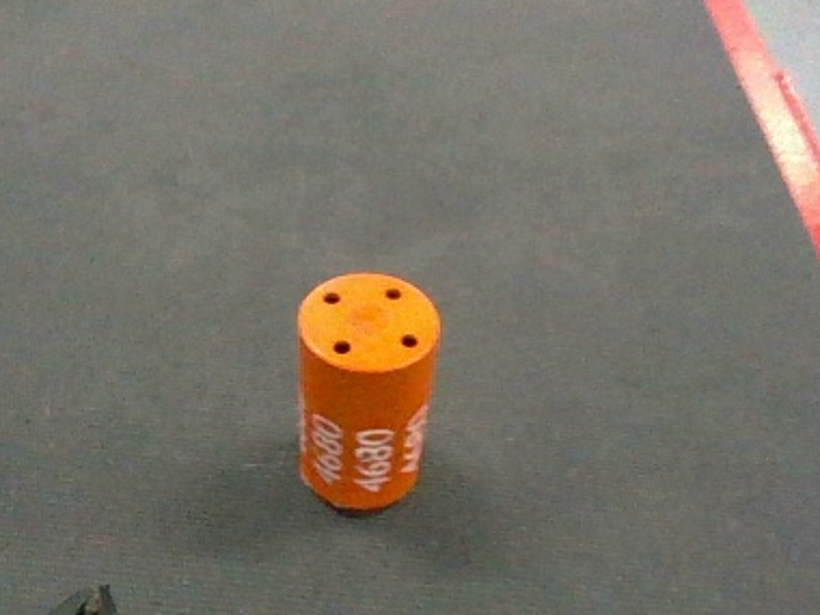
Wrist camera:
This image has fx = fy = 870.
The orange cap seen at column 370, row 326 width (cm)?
Just about 4.1 centimetres.

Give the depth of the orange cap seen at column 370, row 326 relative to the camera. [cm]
That's 26.4 centimetres.

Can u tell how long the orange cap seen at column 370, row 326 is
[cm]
I make the orange cap seen at column 370, row 326 about 8.3 centimetres.

